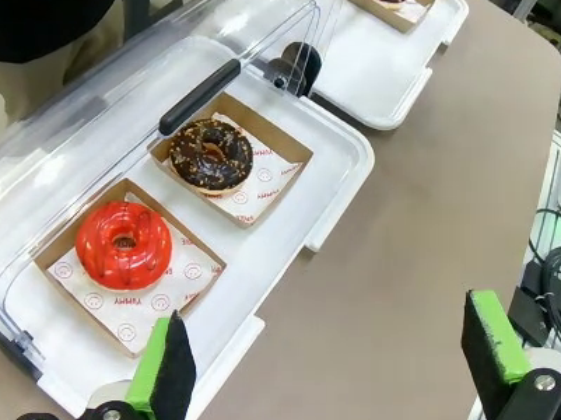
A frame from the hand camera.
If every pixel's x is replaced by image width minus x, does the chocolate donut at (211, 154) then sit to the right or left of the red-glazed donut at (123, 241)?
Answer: left
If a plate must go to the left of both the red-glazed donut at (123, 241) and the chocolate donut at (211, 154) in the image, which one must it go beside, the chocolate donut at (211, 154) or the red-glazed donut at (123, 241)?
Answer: the red-glazed donut
